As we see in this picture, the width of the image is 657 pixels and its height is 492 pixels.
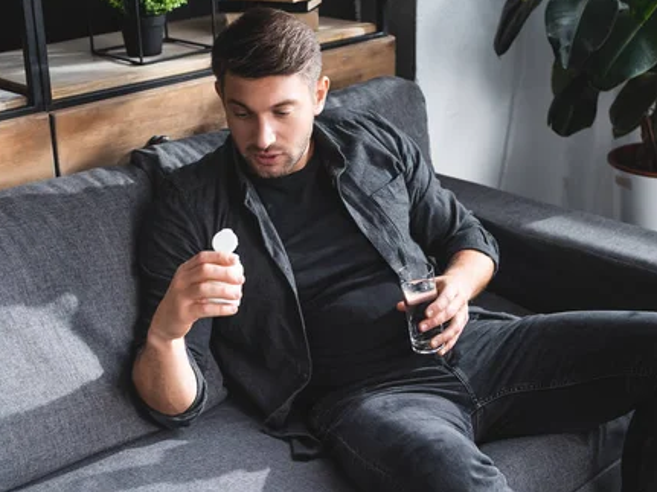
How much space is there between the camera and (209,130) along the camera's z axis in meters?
2.42

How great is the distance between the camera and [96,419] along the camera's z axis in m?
1.88

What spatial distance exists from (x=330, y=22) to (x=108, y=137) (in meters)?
0.80

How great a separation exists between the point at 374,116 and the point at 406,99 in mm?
301

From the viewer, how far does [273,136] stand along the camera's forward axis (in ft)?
6.36

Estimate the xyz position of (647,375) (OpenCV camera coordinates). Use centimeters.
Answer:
(54, 22, 195)

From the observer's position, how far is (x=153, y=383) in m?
1.87

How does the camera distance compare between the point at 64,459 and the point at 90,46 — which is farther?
the point at 90,46

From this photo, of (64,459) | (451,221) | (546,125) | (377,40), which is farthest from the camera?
(546,125)

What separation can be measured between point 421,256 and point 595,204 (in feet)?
4.21

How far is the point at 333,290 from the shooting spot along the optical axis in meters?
2.03

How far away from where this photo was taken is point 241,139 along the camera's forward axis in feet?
6.44

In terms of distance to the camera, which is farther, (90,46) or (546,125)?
(546,125)

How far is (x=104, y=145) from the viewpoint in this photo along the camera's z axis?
7.28ft

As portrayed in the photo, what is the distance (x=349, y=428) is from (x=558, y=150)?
5.46ft

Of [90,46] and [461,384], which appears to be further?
[90,46]

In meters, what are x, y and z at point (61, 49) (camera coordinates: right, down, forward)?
(-0.56, -0.42, 2.50)

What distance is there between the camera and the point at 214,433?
1969 millimetres

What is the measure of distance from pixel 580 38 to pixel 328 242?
825 millimetres

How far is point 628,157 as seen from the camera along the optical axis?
291 centimetres

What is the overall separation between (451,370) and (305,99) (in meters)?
0.53

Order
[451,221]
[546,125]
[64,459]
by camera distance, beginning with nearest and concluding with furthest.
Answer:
[64,459] → [451,221] → [546,125]

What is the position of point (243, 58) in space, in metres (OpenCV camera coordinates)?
(-0.14, -0.31, 1.92)
